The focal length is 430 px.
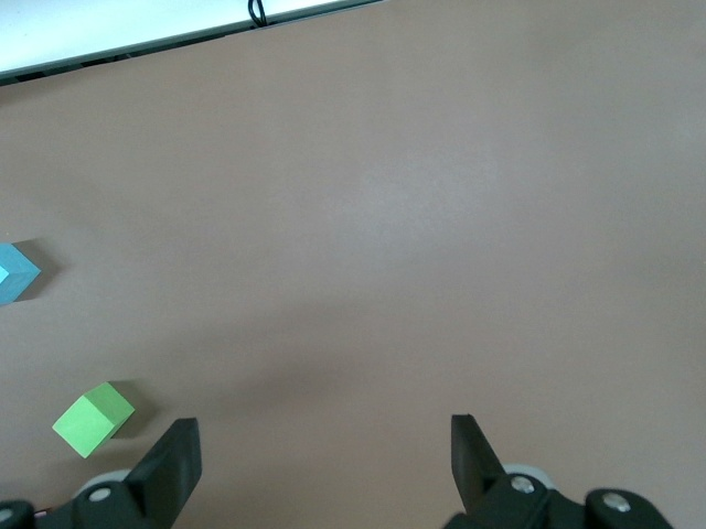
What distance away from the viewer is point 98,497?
10.1 cm

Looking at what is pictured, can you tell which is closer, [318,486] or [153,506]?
[153,506]

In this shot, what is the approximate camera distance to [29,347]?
2.004 ft

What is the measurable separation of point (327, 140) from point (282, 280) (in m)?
0.211

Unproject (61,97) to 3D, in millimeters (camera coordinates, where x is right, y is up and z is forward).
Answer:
(-421, 241, 604)

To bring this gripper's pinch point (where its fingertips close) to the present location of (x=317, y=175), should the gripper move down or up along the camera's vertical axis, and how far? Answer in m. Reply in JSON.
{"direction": "up", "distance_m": 0.190}

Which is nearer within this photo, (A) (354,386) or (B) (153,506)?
(B) (153,506)

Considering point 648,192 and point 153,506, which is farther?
point 648,192

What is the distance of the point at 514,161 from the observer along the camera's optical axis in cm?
61.6

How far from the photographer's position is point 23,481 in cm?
61.4

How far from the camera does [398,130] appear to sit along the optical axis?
61.3cm

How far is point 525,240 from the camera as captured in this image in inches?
24.37

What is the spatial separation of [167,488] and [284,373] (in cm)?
50.6

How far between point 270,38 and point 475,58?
296 millimetres

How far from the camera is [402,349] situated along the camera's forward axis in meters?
0.620

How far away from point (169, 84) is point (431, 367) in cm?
55.6

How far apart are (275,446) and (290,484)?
60 millimetres

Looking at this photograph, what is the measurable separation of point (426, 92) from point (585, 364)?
461 millimetres

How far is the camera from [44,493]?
61.5 centimetres

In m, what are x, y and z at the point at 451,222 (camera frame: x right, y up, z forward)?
(0.139, 0.064, 0.617)

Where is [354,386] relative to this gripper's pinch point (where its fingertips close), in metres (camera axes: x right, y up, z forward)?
(0.009, -0.115, 0.456)

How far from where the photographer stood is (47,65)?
59.8cm

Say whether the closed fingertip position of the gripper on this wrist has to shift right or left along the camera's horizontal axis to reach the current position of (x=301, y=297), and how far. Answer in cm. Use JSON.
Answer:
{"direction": "left", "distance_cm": 6.7}

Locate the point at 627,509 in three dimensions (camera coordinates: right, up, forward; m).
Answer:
(0.059, -0.053, 0.092)

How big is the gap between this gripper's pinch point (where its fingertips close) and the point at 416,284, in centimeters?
46.6
